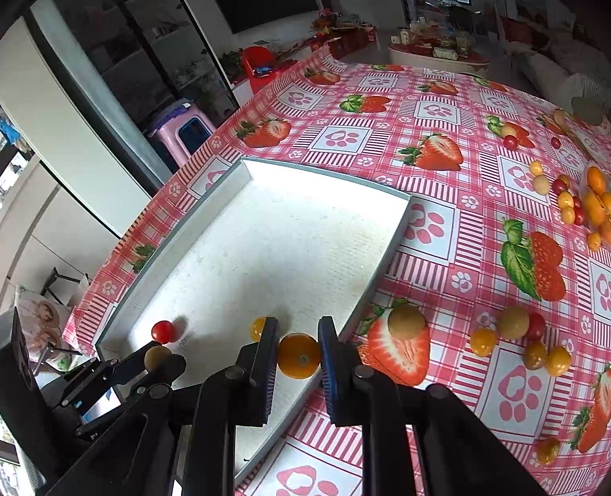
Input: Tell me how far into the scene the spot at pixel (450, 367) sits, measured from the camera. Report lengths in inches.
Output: 5.6in
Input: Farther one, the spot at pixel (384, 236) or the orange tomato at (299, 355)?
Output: the spot at pixel (384, 236)
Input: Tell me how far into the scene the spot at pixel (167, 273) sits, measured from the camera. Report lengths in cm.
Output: 25.3cm
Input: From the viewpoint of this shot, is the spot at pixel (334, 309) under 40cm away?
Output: yes
